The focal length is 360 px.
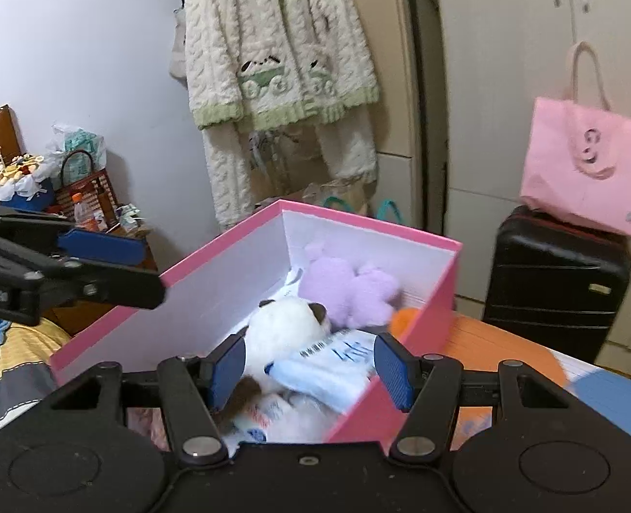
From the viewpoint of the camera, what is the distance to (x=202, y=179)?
59.93 inches

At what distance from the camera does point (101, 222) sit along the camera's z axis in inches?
40.01

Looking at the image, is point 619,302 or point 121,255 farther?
point 619,302

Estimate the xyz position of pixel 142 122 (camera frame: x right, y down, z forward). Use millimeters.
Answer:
(-681, -532, 1248)

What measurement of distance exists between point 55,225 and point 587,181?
2.912 feet

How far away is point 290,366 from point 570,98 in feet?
2.858

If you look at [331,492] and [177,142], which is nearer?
[331,492]

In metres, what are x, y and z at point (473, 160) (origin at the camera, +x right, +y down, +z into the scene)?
(0.437, -0.266, 0.908)

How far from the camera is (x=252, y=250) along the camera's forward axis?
0.379 metres

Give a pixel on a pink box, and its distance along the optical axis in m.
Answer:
(440, 298), 0.264 m

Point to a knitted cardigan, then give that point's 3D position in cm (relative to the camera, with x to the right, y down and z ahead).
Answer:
(275, 50), at (-10.0, -53.0, 82.1)

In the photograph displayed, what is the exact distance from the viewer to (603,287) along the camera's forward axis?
23.78 inches

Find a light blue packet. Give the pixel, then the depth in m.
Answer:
(329, 370), 0.246 m

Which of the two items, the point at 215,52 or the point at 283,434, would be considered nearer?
the point at 283,434

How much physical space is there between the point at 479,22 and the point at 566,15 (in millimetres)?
232

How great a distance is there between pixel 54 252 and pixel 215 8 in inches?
31.66

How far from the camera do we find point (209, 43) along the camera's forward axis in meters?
0.734

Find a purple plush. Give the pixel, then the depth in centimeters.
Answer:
[348,293], 34.4 centimeters

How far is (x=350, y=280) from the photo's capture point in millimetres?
357

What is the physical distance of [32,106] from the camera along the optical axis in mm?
912

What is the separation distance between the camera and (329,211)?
1.176ft
